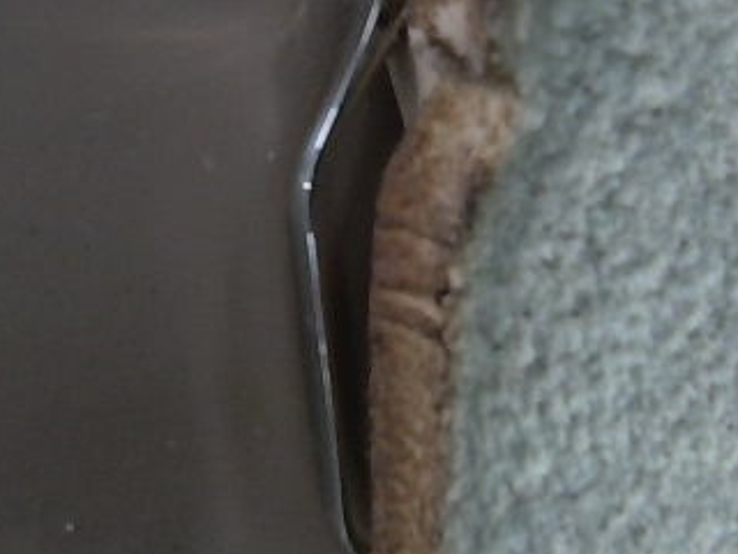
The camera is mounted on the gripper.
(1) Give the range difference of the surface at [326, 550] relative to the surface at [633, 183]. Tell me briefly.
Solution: Roughly 26 millimetres farther from the camera.
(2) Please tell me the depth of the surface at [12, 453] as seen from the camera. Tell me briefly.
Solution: Approximately 139 millimetres.
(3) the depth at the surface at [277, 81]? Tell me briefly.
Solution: Depth: 142 millimetres.
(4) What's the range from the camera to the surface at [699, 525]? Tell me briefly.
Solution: About 154 millimetres from the camera.
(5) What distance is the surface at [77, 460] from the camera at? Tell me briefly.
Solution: Around 143 millimetres.
